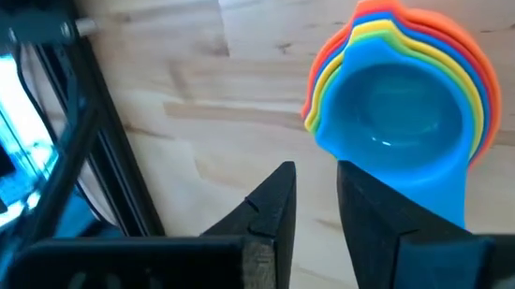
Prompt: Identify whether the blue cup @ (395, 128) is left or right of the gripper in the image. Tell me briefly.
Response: To bring the tool in line with the blue cup @ (395, 128), nudge it right.

